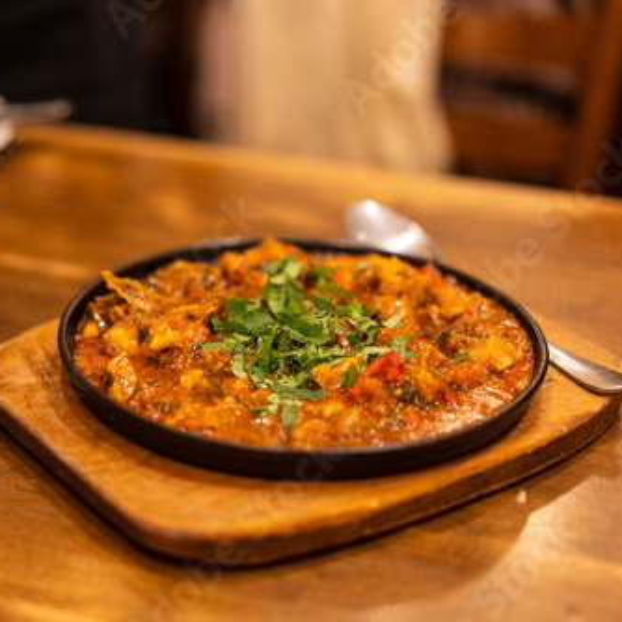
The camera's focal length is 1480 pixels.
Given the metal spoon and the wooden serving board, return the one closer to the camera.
the wooden serving board
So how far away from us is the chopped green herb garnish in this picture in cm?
~66.1cm
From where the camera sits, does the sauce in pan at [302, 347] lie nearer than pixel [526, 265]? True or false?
true
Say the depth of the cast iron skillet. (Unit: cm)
~58.7cm
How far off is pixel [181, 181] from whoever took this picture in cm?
~97.0cm
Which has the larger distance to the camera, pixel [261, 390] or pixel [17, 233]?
pixel [17, 233]
